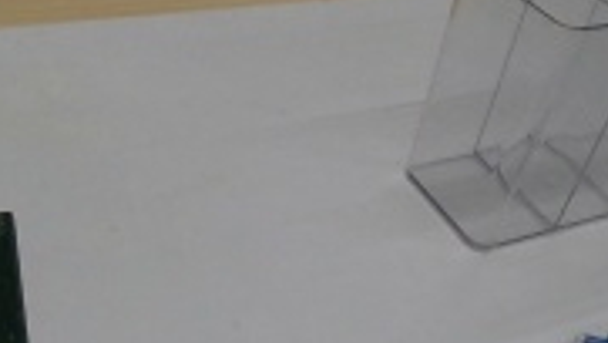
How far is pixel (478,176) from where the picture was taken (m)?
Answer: 0.296 m.
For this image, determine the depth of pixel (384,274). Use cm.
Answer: 28.5 cm.
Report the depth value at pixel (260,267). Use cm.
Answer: 27.9 cm.
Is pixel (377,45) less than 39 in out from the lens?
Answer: Yes.
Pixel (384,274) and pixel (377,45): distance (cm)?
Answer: 18.8 cm.
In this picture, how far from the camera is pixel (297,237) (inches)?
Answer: 11.6 in.
